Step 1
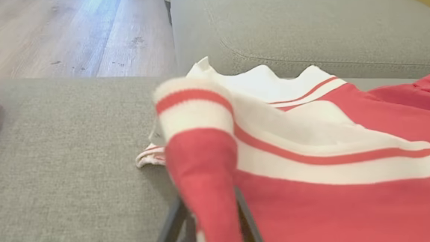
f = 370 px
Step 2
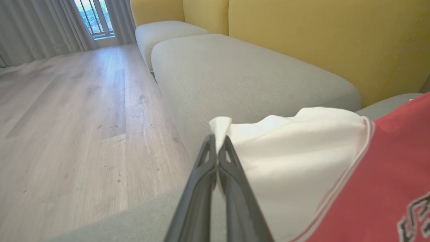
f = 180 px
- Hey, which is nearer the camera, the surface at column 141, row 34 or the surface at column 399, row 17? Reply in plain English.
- Of the surface at column 141, row 34 and the surface at column 399, row 17, the one in front from the camera's view is the surface at column 399, row 17.
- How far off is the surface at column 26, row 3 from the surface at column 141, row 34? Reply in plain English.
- A string stretched from the surface at column 141, row 34 to the surface at column 26, row 3 would measure 2053mm.
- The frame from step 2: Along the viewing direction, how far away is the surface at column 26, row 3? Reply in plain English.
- The surface at column 26, row 3 lies at roughly 2227mm from the camera.
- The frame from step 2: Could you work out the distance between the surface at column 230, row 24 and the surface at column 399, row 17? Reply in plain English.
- A straight line from the surface at column 230, row 24 to the surface at column 399, row 17 would be 1037mm long.
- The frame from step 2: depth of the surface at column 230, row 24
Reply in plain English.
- Seen from the camera, the surface at column 230, row 24 lies at a depth of 1328mm.
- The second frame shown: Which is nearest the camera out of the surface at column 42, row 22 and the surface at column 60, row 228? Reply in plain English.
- Of the surface at column 42, row 22 and the surface at column 60, row 228, the one in front from the camera's view is the surface at column 60, row 228.
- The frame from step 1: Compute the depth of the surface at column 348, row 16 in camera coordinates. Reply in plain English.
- The estimated depth of the surface at column 348, row 16 from the camera is 649mm.
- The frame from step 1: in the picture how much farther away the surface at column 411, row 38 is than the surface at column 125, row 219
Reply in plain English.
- Compared with the surface at column 125, row 219, the surface at column 411, row 38 is farther from the lens by 435mm.
